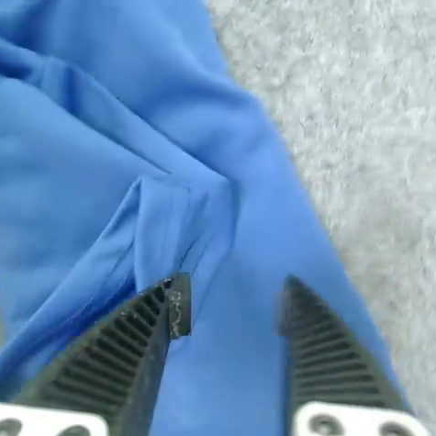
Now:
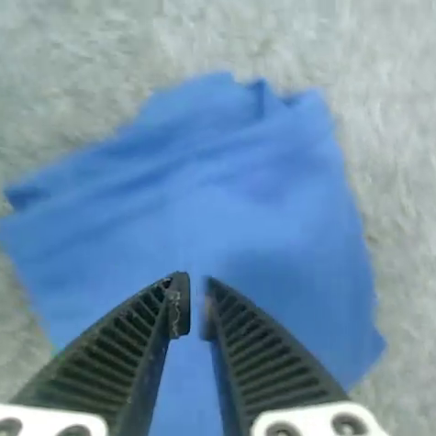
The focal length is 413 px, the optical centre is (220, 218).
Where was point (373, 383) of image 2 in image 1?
out of view
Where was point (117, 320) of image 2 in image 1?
on the gripper
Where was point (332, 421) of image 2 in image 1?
on the gripper
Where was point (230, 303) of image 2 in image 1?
on the gripper
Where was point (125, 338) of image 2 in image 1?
on the gripper
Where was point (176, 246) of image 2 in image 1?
hidden
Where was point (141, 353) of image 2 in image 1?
on the gripper
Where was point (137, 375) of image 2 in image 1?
on the gripper
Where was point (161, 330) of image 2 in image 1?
on the gripper
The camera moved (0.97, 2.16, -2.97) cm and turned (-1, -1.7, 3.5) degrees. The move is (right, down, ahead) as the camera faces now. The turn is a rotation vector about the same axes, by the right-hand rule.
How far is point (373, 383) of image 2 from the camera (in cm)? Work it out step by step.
Same point in image 1: out of view, so can't triangulate
Depth ≈ 23.6 cm
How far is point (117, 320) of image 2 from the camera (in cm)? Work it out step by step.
Same point in image 1: it moves with the camera, so can't triangulate
Depth ≈ 10.6 cm
